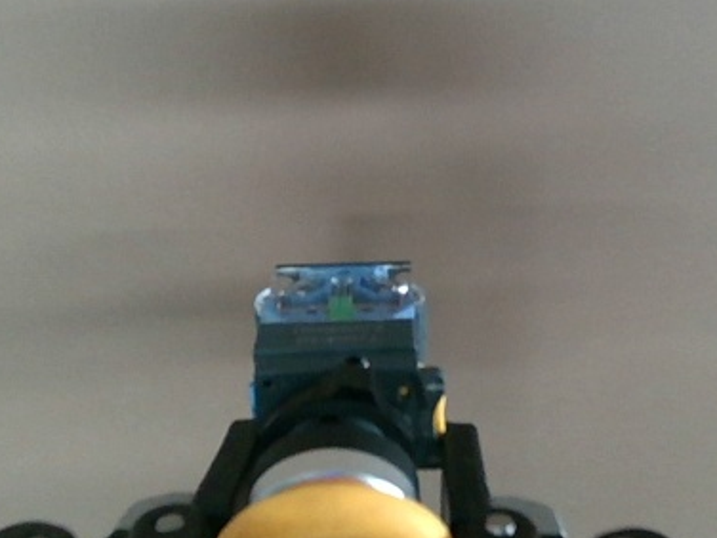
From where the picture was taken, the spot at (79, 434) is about 272mm away.
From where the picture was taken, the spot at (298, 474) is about 116mm away.
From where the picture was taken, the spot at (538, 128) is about 224mm away.
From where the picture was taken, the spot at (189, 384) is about 263mm away.
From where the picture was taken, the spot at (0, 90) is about 223mm away.
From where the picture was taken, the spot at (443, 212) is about 235mm away.
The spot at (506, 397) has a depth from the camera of 262mm.
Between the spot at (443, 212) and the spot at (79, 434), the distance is 150mm.
